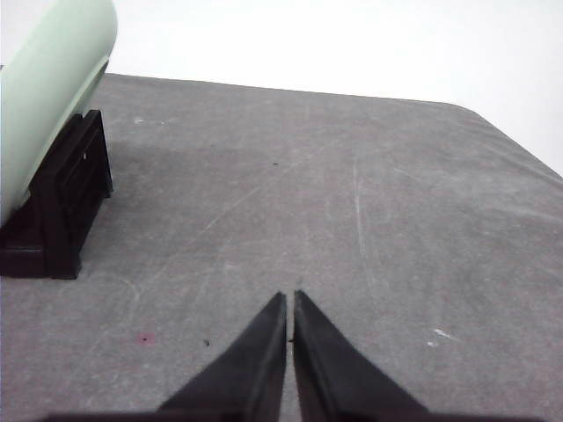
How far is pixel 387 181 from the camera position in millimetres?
451

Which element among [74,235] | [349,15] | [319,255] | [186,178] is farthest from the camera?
[349,15]

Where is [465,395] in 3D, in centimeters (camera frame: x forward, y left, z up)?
(23.4, -10.3, -10.9)

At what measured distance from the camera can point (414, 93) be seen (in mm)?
714

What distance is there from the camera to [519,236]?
15.22 inches

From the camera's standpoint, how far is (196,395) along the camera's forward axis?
0.07 m

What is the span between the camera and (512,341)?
27.3 centimetres

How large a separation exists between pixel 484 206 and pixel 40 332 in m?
0.41

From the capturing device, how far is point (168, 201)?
36.6 cm

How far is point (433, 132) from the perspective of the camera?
0.61 meters

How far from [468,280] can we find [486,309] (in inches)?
1.19

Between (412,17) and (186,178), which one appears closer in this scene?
(186,178)

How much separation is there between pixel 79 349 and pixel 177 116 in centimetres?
37.3

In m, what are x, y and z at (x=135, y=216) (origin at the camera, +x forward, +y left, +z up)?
(0.343, 0.132, -0.006)

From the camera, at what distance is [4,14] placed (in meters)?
0.60

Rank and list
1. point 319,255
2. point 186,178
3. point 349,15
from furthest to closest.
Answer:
point 349,15 → point 186,178 → point 319,255

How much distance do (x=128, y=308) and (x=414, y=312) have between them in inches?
7.70

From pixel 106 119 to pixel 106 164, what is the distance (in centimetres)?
18.1

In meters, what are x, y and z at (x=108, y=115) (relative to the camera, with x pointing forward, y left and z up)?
(0.516, 0.233, 0.122)

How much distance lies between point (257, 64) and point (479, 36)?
37.4 centimetres

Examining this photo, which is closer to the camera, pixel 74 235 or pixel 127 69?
pixel 74 235

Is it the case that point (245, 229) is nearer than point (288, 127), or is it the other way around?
point (245, 229)

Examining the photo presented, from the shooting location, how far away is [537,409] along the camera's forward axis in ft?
0.76
